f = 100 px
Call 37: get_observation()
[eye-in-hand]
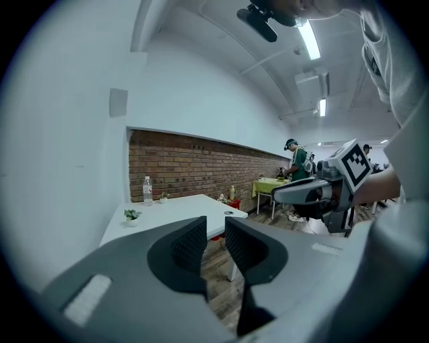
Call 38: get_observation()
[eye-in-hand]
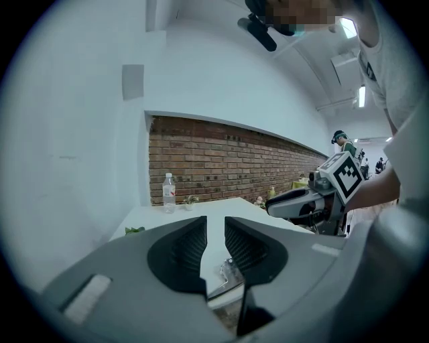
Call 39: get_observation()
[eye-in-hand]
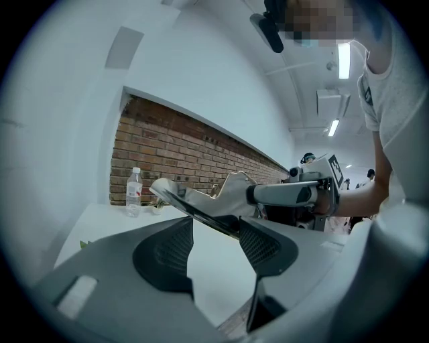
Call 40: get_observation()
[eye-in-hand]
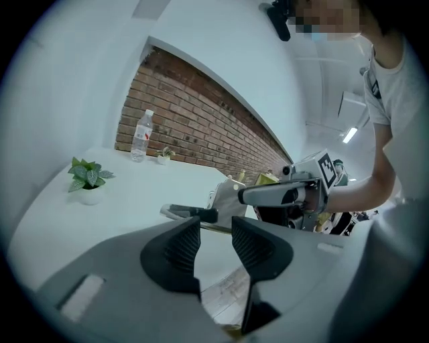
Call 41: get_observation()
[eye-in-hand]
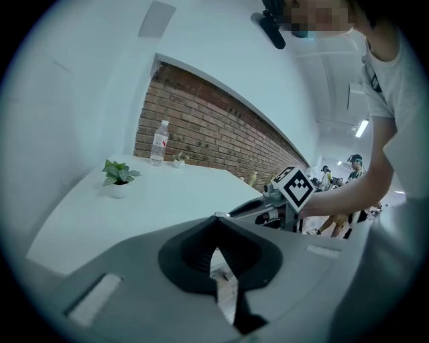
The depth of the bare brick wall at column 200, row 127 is 81.8 centimetres.
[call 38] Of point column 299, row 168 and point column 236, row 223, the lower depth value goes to point column 236, row 223.
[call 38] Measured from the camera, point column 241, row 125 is 92.4 centimetres away.
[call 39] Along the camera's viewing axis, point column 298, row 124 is 291.4 centimetres out.
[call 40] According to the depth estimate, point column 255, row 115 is 101.8 centimetres from the camera.
